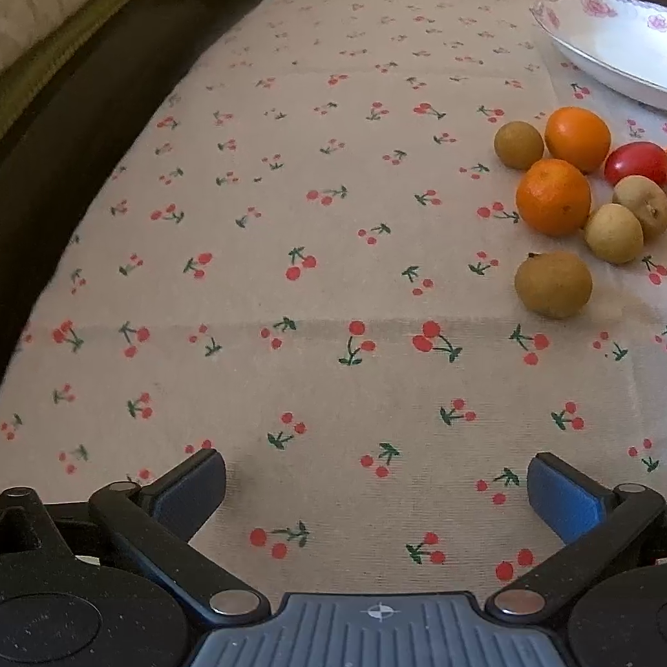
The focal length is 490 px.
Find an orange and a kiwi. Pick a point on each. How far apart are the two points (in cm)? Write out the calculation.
Orange: pixel (555, 198), depth ~ 18.8 cm
Kiwi: pixel (551, 282), depth ~ 17.2 cm
Gap in the image plane ~ 4.0 cm
Depth gap = 18.8 - 17.2 = 1.6 cm
Distance = sqrt(gap in the image plane**2 + depth gap**2) = sqrt(4.0**2 + 1.6**2) = 4.3 cm
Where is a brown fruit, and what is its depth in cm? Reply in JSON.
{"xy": [519, 145], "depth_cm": 21.8}
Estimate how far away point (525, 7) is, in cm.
35.1
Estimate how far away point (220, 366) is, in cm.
18.1
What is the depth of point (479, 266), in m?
0.201
